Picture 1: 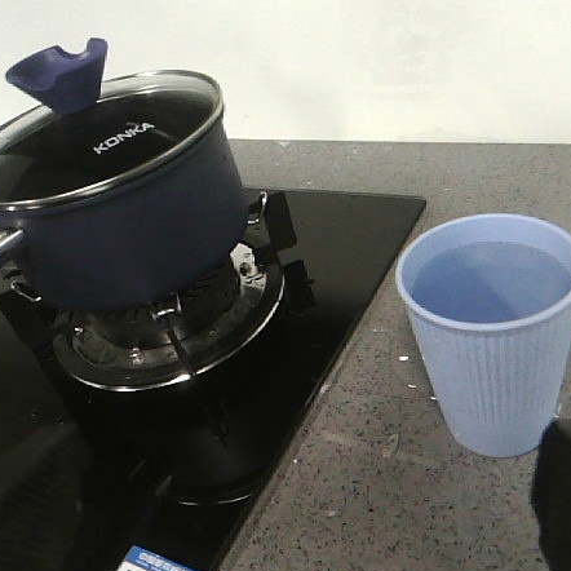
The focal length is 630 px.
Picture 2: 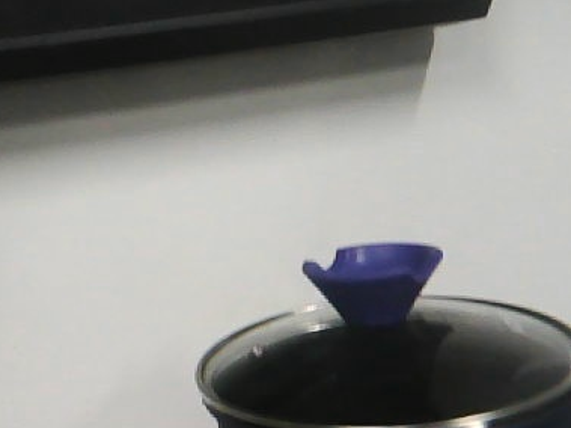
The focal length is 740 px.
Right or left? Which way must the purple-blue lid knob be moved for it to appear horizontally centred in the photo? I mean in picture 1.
Right.
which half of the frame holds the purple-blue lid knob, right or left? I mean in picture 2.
Right.
